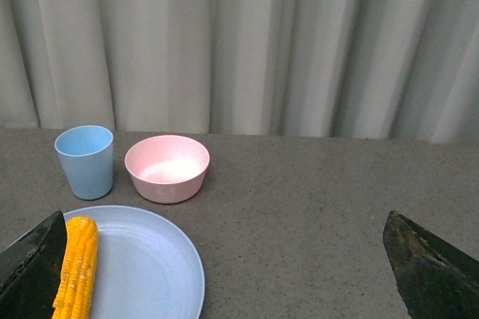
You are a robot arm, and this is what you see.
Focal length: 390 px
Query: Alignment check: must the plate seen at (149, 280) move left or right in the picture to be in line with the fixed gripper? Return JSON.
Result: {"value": "right"}
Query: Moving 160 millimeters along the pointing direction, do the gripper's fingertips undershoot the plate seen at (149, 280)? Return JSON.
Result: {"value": true}
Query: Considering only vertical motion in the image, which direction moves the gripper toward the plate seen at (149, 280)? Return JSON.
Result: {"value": "down"}
